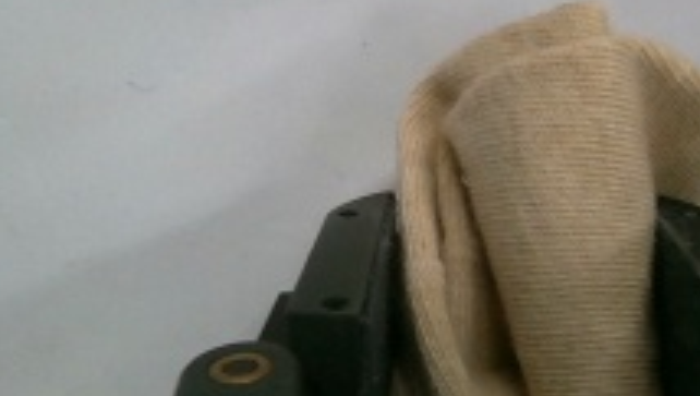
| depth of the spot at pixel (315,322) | 3 in |
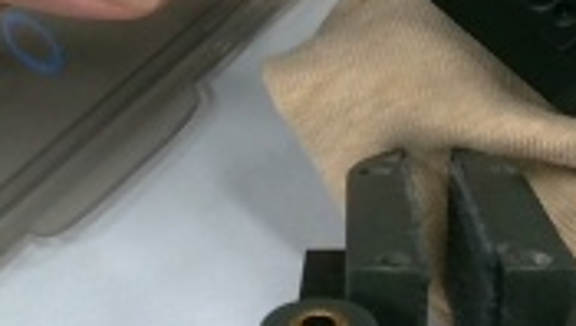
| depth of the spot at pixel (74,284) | 6 in |
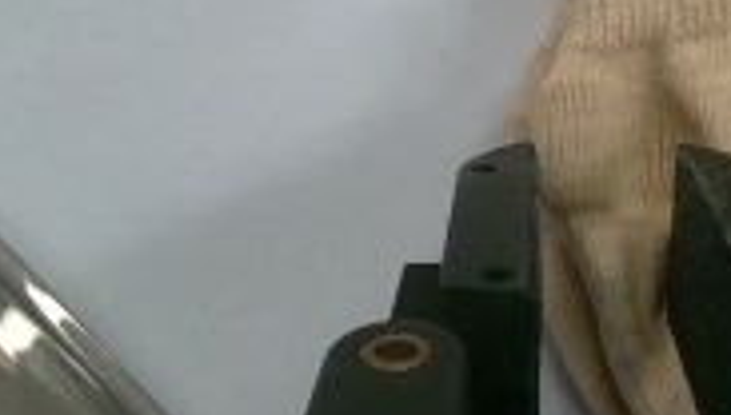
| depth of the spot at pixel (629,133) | 4 in |
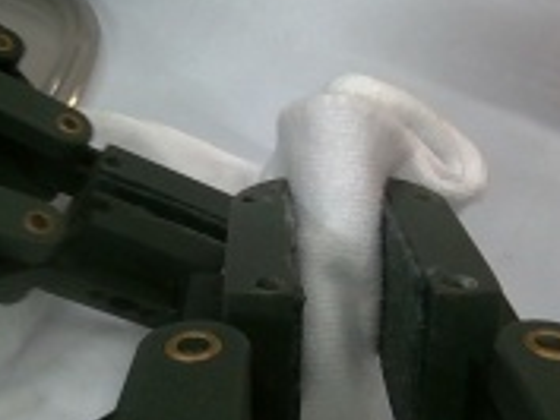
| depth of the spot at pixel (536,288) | 6 in |
